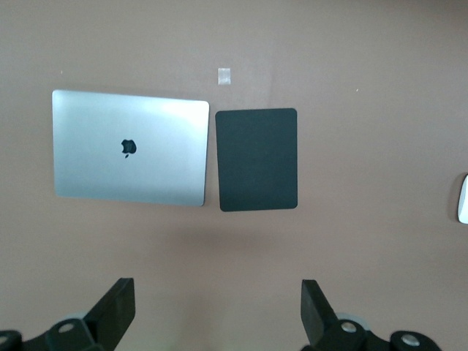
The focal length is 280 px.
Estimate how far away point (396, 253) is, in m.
0.621
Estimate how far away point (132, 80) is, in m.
0.551
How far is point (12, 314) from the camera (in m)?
0.627
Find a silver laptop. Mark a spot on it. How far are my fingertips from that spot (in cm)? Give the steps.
Where the fingertips would meet: pixel (218, 285), depth ≈ 16.4 cm
Silver laptop: pixel (126, 148), depth ≈ 56.1 cm
Forward = object depth - fingertip depth = 56.1 - 16.4 = 39.7 cm
Right of the fingertips ≈ -20.8 cm
Down from the fingertips ≈ -12.3 cm
Straight-line distance = sqrt(forward^2 + right^2 + down^2) = sqrt(39.7^2 + (-20.8)^2 + (-12.3)^2) = 46.5 cm
